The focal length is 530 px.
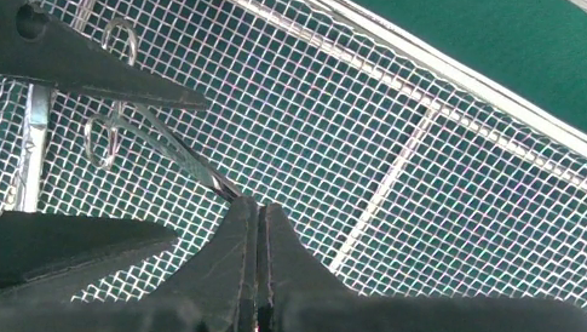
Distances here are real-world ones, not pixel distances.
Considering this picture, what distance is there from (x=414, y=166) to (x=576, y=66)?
0.082 m

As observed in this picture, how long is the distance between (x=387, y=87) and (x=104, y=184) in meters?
0.140

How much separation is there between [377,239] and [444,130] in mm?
61

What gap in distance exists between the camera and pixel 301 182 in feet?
0.807

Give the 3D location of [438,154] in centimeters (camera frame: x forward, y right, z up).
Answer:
(24.2, 6.6, 0.5)

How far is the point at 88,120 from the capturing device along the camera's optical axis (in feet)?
0.763

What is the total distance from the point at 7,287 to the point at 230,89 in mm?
130

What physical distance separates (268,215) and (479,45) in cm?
14.9

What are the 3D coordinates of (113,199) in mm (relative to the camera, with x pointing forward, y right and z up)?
(249, -87, -16)

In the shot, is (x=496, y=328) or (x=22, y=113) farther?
(x=22, y=113)

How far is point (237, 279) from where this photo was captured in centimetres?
8.8

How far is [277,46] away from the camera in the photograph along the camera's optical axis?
0.227 metres

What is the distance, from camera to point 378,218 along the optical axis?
253 millimetres

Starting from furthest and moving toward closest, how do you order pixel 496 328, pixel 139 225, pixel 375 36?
pixel 139 225, pixel 375 36, pixel 496 328

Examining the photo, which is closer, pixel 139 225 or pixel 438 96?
pixel 139 225

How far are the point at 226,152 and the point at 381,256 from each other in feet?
0.300

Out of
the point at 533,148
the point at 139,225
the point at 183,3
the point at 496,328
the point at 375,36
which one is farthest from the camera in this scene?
the point at 533,148

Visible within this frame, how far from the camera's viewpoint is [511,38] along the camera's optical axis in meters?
0.229

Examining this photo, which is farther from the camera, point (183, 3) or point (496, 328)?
point (183, 3)

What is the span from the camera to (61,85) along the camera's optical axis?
12.8cm

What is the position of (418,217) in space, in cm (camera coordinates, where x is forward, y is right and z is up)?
(25.2, 5.9, -2.4)

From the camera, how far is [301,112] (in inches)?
9.28

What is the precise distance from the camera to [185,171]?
0.792 feet
